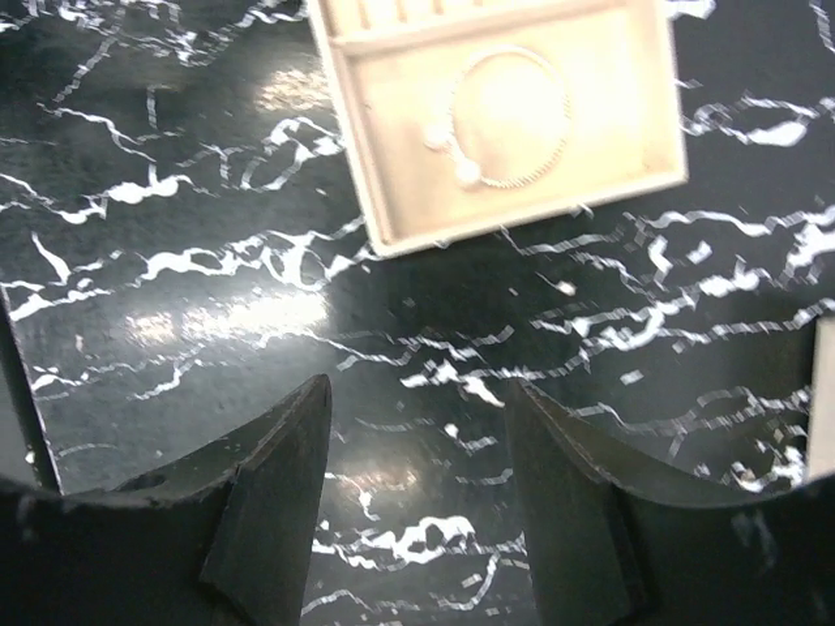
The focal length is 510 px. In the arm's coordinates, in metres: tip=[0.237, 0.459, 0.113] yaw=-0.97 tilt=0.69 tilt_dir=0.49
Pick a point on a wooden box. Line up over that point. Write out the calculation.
Wooden box: at (395, 55)
Spot straight below the gripper: (401, 322)
Offset right in the image ≈ 0.000 m
Offset up in the image ≈ 0.116 m
Image right, in the arm's axes = (cos(yaw), sin(yaw)) = (cos(-0.97), sin(-0.97)) = (0.565, -0.825)
Image up, in the arm's axes = (-sin(yaw), cos(yaw)) = (0.825, 0.565)
Move = offset right × image right + offset up × image up = 0.000 × (0.565, -0.825) + 0.116 × (0.825, 0.565) = (0.096, 0.066) m
New position = tip + move = (0.237, 0.459) + (0.096, 0.066) = (0.333, 0.525) m
Distance to move = √(0.096² + 0.066²) = 0.116 m
Lined up before moving (within 0.02 m)? 0.116 ≥ 0.02, so no
